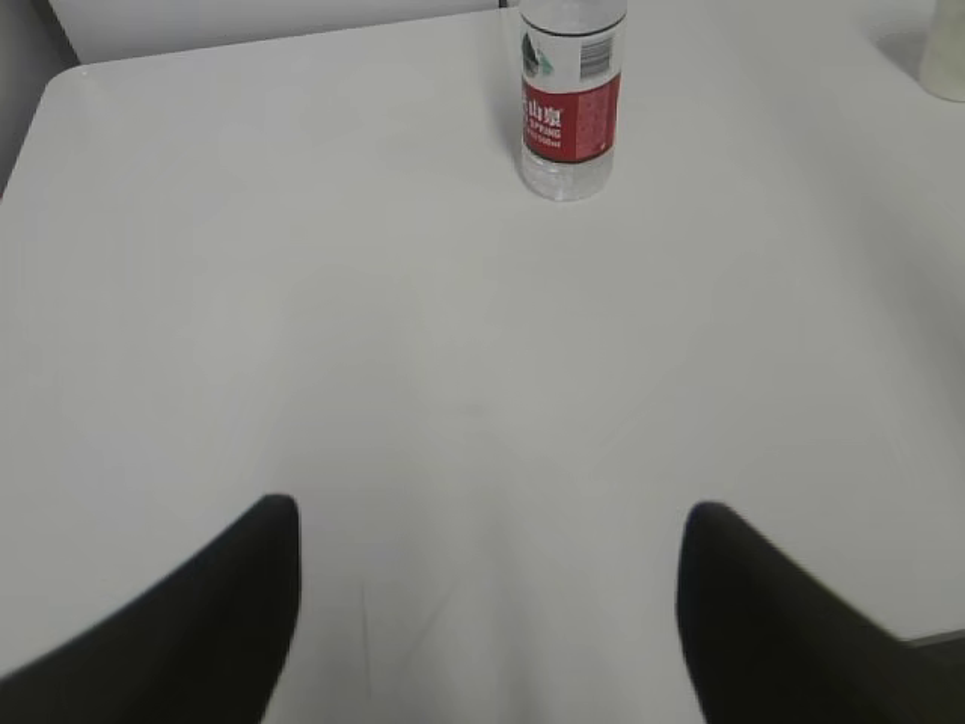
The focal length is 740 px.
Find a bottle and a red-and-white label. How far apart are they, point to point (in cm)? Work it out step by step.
Bottle: at (570, 36), depth ≈ 40.7 cm
Red-and-white label: at (570, 71), depth ≈ 42.4 cm
Gap across the image ≈ 1.3 cm
Depth gap = 42.4 − 40.7 = 1.7 cm
Total distance = √(gap across the image² + depth gap²) = √(1.3² + 1.7²) = 2.1 cm
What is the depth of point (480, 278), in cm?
45.8
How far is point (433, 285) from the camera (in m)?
0.457
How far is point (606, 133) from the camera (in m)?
0.467
